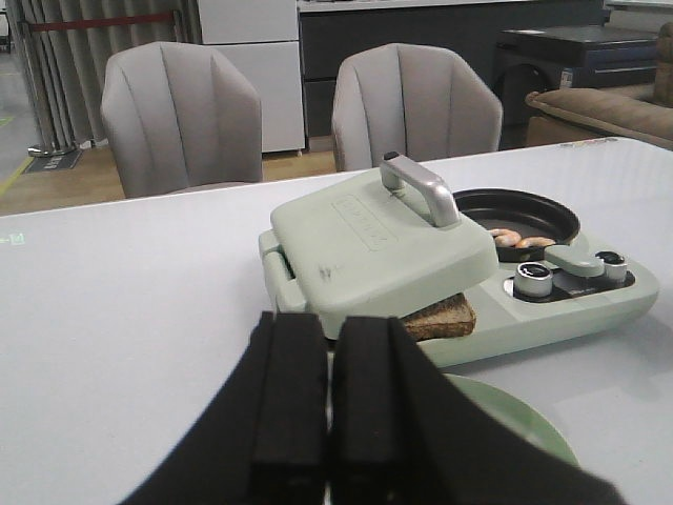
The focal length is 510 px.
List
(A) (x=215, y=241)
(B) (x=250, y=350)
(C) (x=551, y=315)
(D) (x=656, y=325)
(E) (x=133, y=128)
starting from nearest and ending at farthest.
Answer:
(B) (x=250, y=350) → (C) (x=551, y=315) → (D) (x=656, y=325) → (A) (x=215, y=241) → (E) (x=133, y=128)

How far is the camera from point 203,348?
0.526m

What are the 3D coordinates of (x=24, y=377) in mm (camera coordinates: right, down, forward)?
(-298, 141, 496)

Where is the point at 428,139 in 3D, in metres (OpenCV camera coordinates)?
(0.266, -0.262, 1.507)

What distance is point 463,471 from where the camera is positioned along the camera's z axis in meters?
0.063

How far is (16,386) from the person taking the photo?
19.05 inches

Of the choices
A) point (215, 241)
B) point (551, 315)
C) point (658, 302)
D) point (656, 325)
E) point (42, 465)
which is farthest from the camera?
point (215, 241)

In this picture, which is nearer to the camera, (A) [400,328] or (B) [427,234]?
(A) [400,328]

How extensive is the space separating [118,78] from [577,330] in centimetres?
150.9

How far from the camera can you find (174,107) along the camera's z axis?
170.8 centimetres

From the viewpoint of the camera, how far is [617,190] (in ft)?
2.825

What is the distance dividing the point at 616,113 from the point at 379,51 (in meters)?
0.795

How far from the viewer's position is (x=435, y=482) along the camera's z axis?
65 millimetres

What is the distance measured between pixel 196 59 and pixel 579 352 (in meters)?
1.551

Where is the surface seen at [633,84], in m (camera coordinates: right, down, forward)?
(1.169, -0.570, 2.054)

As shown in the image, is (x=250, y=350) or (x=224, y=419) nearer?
(x=224, y=419)

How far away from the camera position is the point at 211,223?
797 mm

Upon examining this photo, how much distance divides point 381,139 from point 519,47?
1.240 m

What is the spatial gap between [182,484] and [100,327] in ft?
1.838

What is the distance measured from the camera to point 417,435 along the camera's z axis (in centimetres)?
7.4

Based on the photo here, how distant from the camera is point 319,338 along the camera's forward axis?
0.103 m

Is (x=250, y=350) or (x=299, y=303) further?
(x=299, y=303)

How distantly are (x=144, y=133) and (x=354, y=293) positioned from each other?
142.8cm
